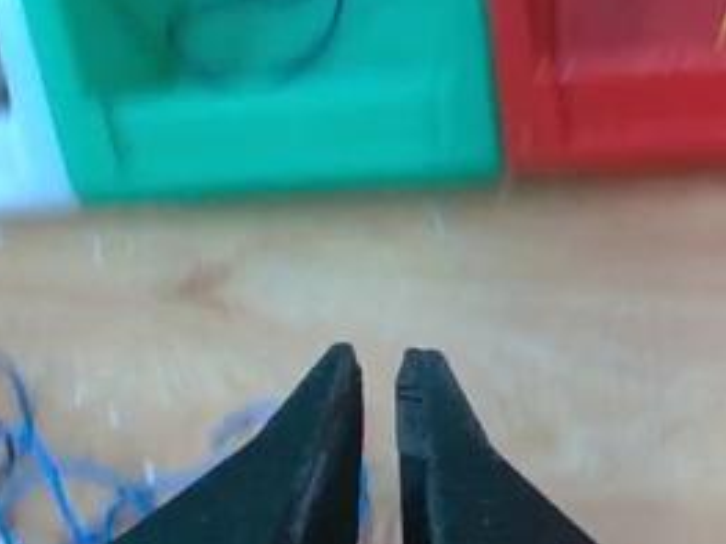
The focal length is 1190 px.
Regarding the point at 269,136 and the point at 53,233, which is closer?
the point at 269,136

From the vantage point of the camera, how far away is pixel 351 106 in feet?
1.02

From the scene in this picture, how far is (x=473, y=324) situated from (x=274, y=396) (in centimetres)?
5.8

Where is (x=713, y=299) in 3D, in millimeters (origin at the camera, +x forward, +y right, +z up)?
(308, 93, -7)

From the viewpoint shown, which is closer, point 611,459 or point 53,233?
point 611,459

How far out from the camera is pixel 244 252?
0.35 meters

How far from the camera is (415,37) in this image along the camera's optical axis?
365 mm

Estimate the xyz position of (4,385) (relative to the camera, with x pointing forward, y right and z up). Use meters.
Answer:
(0.354, -0.104, -0.033)

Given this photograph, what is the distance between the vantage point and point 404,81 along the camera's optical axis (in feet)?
1.01

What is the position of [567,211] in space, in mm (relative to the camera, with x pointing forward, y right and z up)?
(330, 58, 17)

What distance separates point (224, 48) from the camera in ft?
1.25

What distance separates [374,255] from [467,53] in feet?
0.23

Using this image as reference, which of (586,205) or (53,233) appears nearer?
(586,205)

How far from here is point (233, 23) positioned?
0.39 metres

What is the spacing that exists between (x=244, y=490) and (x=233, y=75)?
290mm

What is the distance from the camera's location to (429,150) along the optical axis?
31.0 centimetres

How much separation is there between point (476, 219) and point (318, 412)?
223 mm

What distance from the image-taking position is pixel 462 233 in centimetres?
33.6

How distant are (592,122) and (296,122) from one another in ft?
0.26

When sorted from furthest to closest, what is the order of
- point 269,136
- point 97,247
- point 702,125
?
1. point 97,247
2. point 269,136
3. point 702,125

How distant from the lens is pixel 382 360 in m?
0.33

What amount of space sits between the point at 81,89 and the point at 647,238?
158mm

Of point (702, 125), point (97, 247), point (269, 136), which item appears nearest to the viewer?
point (702, 125)
